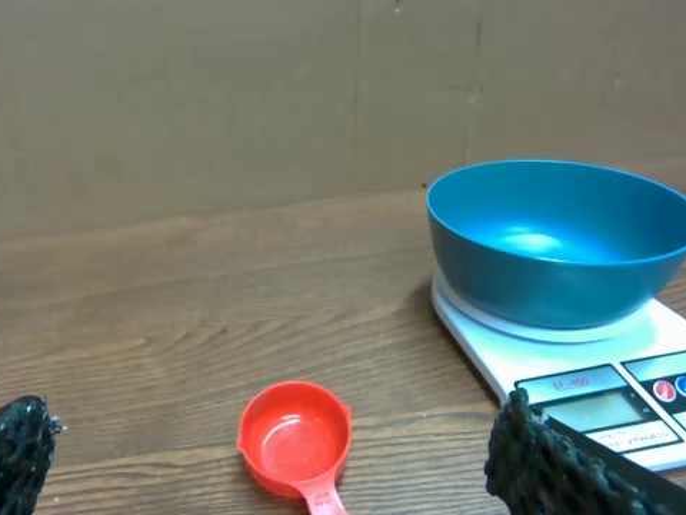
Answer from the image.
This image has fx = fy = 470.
Vertical misalignment, gripper frame, to the scoop @ [295, 424]: how much and which way? Round it.
Answer: 0.15 m down
Which way is the blue bowl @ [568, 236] from the fingertips, left or right, and how far? Round it.
Answer: 0.24 m to the right
How far left or right should I steer the arm to line up with the white scale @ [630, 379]? Round it.
Answer: 0.22 m to the right
how far till the fingertips are even with the scoop @ [295, 424]
Round it.
Answer: 0.15 m
remaining fingertip advance to the blue bowl? Round it.
Answer: 0.28 m
How far is the white scale from where the picture was taken? Round it.
Answer: 0.28 m
Left or right: where is the scoop @ [295, 424] relative to the jaws?
Answer: right
